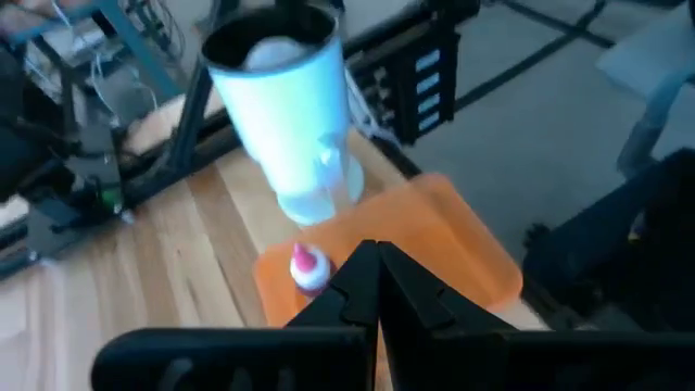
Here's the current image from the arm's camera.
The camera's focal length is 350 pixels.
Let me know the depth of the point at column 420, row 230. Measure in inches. 13.8
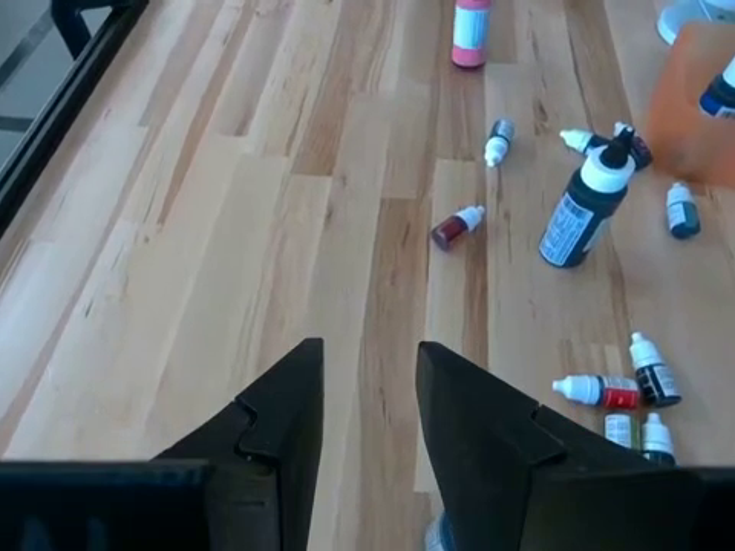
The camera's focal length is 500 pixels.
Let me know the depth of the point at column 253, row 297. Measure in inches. 14.5
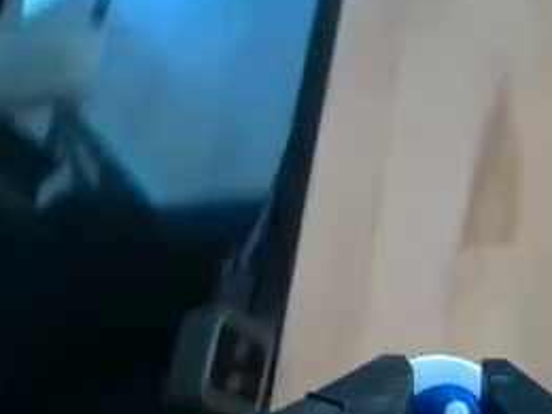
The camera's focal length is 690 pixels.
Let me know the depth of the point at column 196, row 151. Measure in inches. 19.7
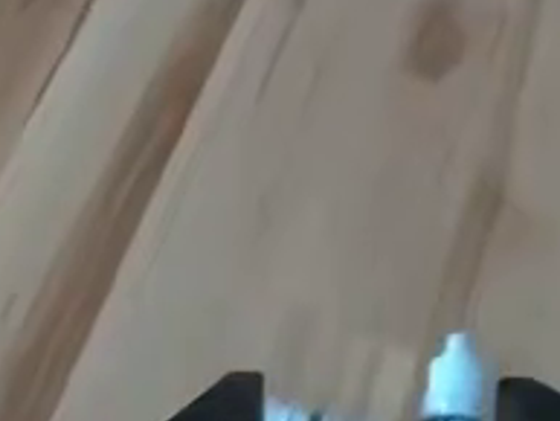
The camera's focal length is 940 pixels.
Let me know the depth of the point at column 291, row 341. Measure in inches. 10.2
